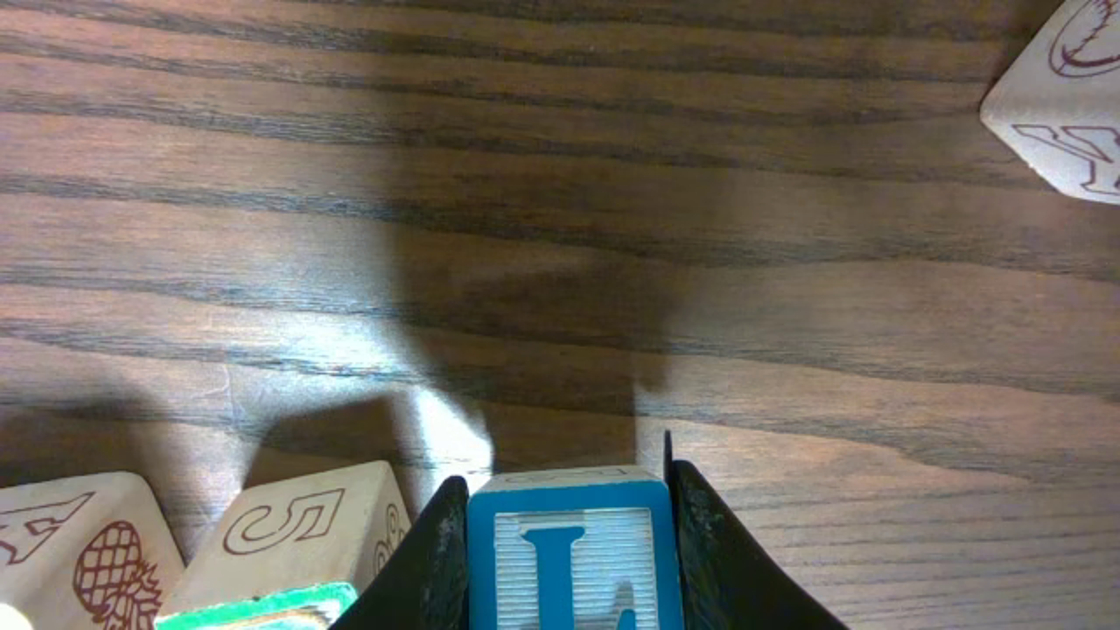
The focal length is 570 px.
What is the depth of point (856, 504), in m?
0.124
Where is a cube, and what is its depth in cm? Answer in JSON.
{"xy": [569, 527], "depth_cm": 8.2}
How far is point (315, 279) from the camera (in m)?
0.098
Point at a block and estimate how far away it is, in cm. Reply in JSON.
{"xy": [91, 562], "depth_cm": 9.2}
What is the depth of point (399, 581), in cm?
6.4
